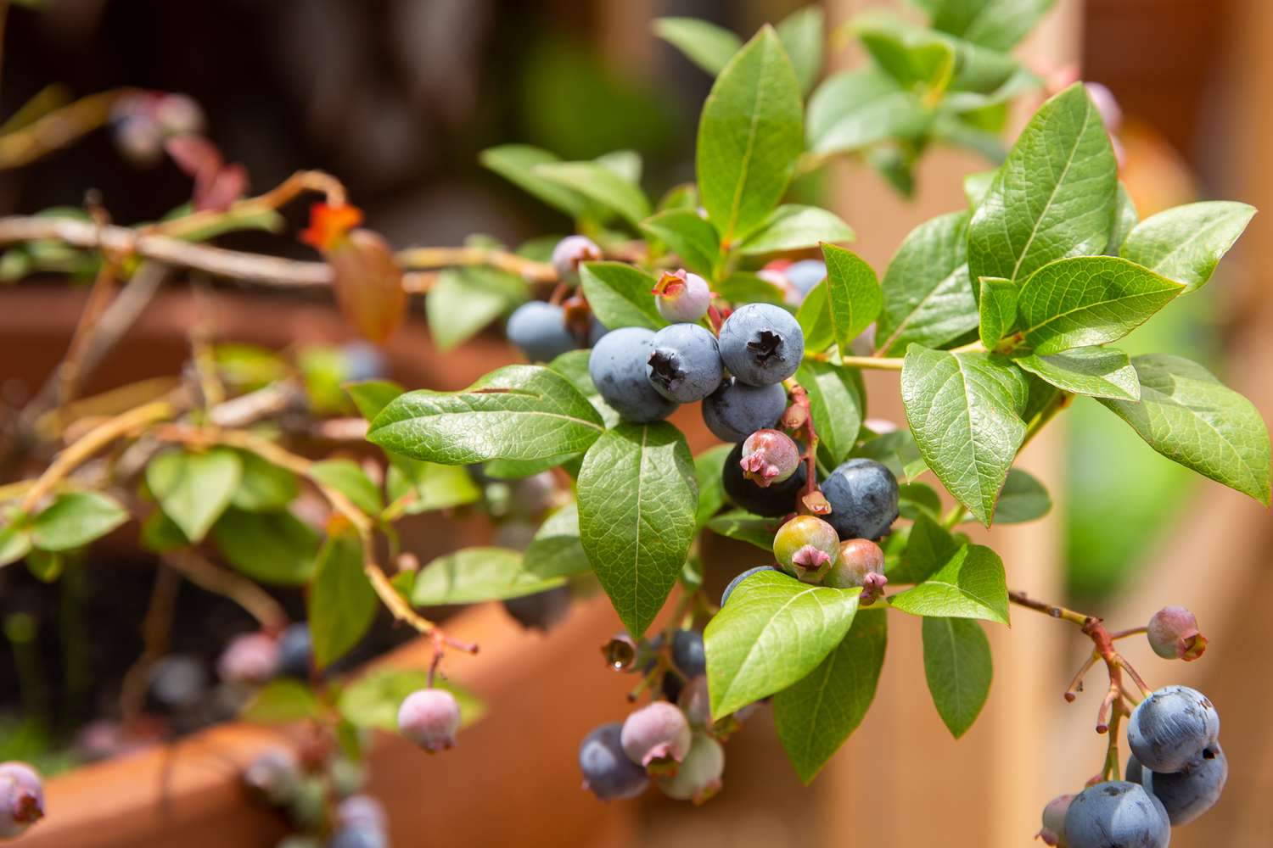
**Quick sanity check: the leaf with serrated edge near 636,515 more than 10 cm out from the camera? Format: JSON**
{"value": true}

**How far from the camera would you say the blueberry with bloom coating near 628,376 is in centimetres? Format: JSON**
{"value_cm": 25.8}

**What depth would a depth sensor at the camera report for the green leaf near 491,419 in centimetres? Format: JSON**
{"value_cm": 25.8}

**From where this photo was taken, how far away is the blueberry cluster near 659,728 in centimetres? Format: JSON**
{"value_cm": 26.8}

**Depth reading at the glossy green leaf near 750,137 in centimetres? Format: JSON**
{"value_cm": 29.7}

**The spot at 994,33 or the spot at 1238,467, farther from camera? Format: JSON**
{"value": "spot at 994,33"}

